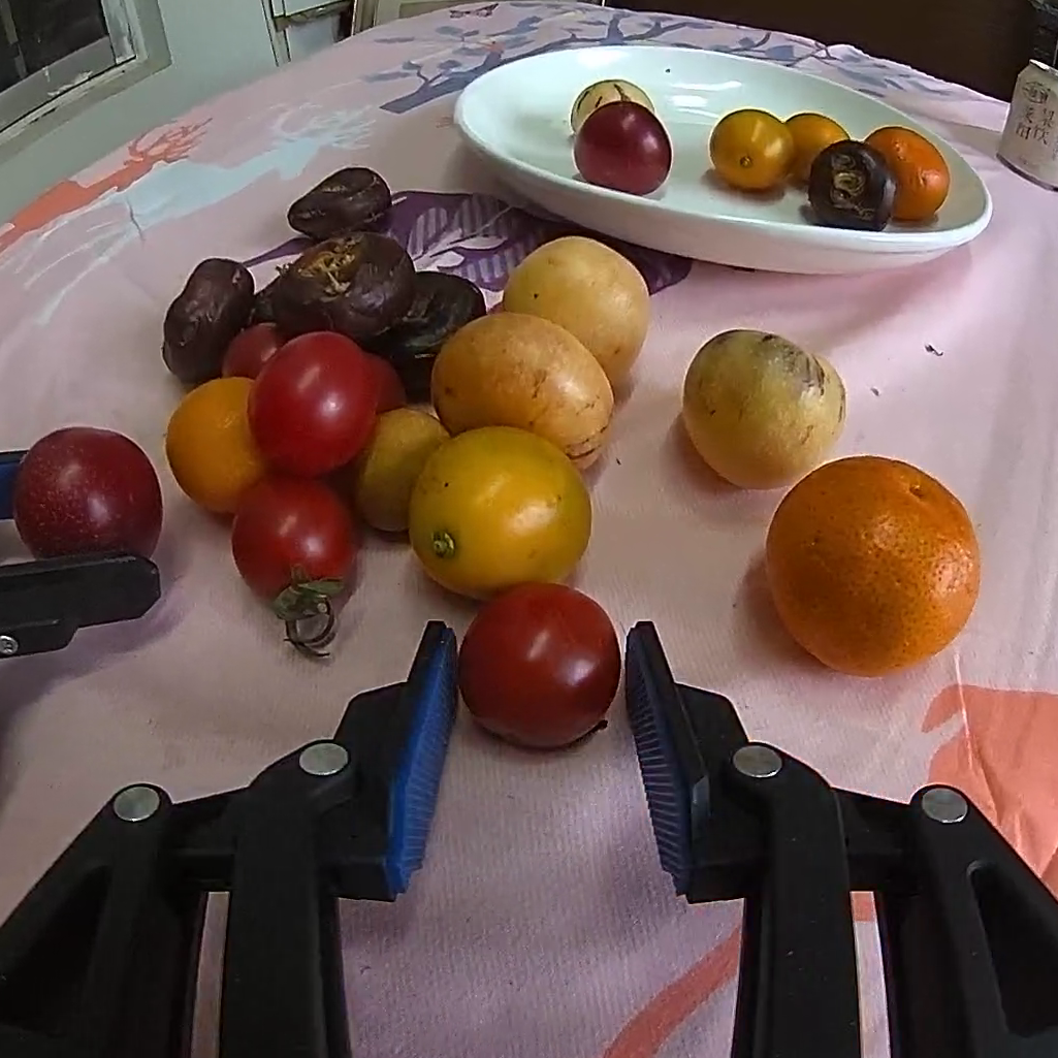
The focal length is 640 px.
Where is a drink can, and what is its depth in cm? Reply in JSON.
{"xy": [1040, 152], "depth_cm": 30.8}
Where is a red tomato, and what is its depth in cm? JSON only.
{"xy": [541, 650], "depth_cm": 10.8}
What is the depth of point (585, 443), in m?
0.143
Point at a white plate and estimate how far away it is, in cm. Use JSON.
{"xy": [513, 115], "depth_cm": 28.9}
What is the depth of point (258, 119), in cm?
35.6
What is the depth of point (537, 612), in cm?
11.2
